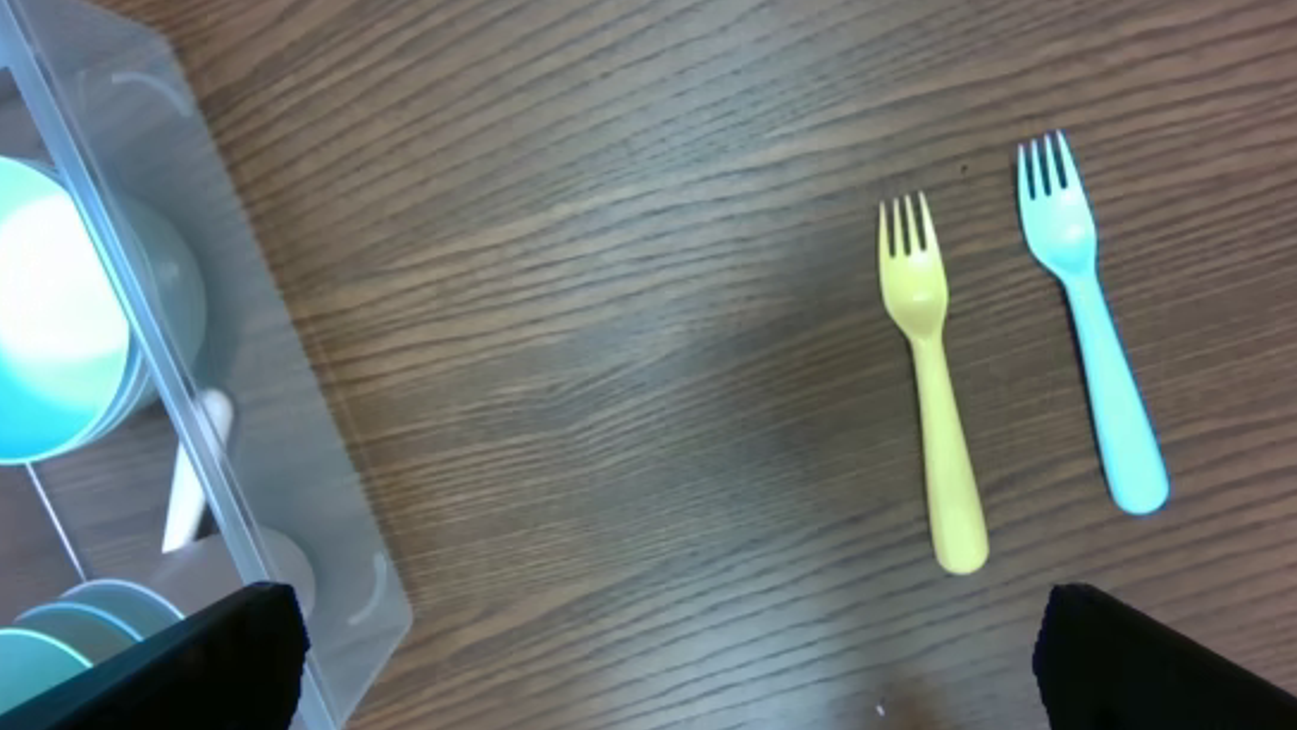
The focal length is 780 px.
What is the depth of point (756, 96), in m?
0.31
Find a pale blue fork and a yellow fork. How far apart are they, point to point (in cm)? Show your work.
Pale blue fork: pixel (1055, 201), depth: about 29.8 cm
Yellow fork: pixel (911, 268), depth: about 30.9 cm
Offset across the image: about 5.8 cm
Depth offset = 30.9 - 29.8 = 1.1 cm
Straight-line distance = sqrt(offset across the image^2 + depth offset^2) = sqrt(5.8^2 + 1.1^2) = 5.9 cm
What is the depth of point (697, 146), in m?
0.32
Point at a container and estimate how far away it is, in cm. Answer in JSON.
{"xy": [41, 82], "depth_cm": 24.4}
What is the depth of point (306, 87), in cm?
33.5
